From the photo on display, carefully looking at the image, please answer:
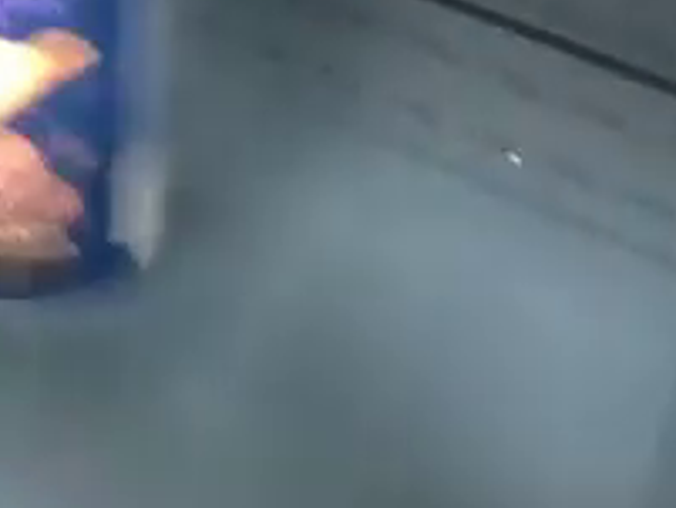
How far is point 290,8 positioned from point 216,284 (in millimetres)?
96

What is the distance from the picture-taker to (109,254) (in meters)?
0.292

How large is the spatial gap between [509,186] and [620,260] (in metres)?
0.043

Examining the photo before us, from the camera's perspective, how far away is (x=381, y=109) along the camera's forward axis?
372mm

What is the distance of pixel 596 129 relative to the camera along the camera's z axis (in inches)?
13.57

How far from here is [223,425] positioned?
30.3 cm

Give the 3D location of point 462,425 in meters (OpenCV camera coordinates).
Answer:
(0.034, 0.048, 0.314)

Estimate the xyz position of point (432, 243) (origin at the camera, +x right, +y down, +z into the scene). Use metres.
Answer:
(0.028, -0.004, 0.351)

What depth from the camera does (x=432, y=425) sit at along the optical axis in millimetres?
313

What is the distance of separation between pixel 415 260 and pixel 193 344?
0.250 ft

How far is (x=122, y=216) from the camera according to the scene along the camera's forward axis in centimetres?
28.6

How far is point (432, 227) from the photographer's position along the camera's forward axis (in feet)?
1.164

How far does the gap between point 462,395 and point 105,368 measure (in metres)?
0.102

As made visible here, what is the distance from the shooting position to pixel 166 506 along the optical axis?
0.286m

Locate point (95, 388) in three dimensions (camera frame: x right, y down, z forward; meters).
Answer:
(-0.069, 0.037, 0.303)

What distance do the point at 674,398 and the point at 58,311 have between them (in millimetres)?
182

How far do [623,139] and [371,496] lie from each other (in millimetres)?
135

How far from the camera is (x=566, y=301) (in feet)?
1.133
